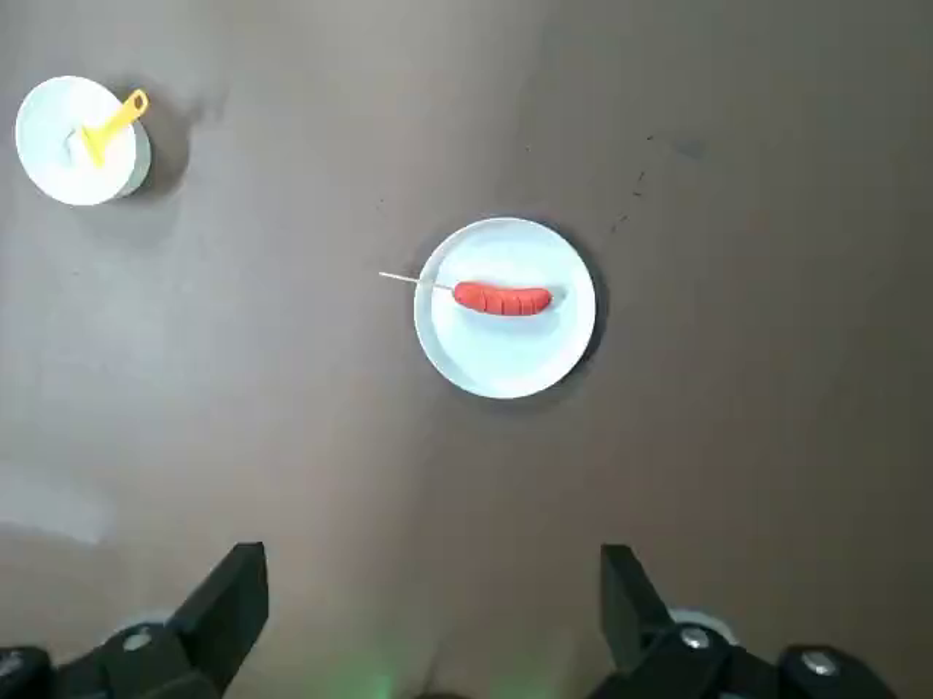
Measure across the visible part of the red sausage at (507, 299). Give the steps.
Actual span ≈ 9.6 cm
Endpoints: (453, 295), (549, 303)
Span in the image = √((549 − 453)² + (303 − 295)²) = 96 px
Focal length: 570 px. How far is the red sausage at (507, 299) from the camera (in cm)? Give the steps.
Depth = focal length × actual span ÷ span in the image = 570 × 9.6 ÷ 96 = 57.0 cm
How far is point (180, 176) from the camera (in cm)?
58.5
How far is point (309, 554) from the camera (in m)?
0.646
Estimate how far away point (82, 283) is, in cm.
60.8
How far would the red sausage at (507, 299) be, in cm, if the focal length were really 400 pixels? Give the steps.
Depth = focal length × actual span ÷ span in the image = 400 × 9.6 ÷ 96 = 40.0 cm
